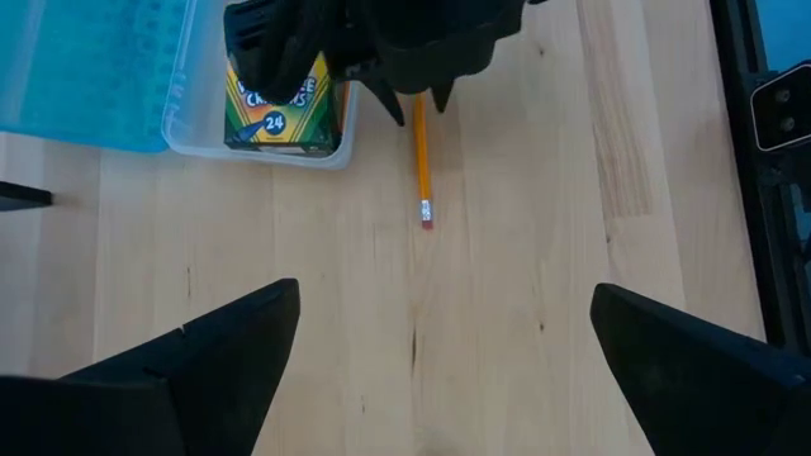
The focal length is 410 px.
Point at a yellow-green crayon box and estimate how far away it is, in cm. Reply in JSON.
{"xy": [297, 127], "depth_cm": 27.0}
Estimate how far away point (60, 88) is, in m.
0.31
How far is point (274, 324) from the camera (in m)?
0.09
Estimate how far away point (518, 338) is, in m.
0.27
